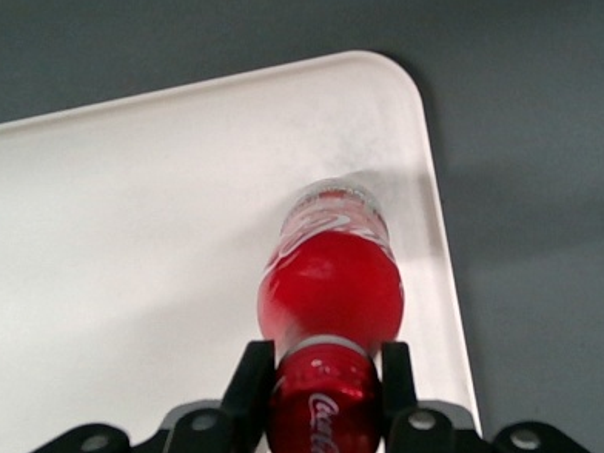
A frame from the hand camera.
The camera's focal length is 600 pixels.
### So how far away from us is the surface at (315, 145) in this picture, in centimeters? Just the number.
32

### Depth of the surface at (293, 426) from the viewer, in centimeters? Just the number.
13

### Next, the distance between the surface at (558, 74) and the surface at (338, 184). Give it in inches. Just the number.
5

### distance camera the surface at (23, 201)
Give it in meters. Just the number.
0.35

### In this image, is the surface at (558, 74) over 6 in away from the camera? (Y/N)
Y

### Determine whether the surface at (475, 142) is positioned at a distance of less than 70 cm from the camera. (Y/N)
Y

